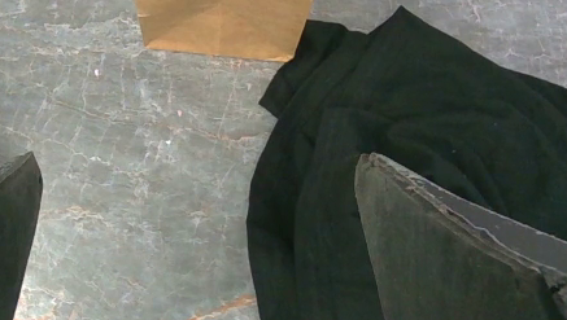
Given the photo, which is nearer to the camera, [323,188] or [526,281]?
[526,281]

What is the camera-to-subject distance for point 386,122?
402mm

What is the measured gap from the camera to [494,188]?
0.364 metres

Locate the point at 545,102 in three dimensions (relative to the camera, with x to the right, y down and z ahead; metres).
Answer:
(0.169, -0.039, 0.391)

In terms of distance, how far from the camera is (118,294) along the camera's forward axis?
38.1cm

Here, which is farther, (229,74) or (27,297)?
(229,74)

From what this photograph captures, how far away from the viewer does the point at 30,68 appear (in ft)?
1.340

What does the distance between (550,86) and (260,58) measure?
20.8 centimetres

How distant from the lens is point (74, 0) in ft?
1.403

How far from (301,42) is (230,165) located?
0.367 feet

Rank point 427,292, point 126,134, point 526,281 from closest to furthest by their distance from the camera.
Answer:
point 526,281
point 427,292
point 126,134

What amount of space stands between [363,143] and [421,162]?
42 mm

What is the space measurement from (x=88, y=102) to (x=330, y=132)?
7.12 inches

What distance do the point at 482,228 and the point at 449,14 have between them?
0.412 metres

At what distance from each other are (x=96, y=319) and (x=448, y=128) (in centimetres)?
26.4

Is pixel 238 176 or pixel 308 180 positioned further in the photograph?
pixel 238 176

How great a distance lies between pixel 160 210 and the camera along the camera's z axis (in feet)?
1.309

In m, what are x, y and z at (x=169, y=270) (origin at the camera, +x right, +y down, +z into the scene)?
(-0.080, 0.076, 0.391)

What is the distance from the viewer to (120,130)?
408 millimetres

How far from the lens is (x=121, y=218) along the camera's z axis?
393mm

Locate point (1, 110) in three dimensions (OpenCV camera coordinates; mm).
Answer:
(-213, -36, 397)

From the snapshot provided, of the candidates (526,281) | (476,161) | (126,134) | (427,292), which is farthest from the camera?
(126,134)

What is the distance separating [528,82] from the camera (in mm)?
420
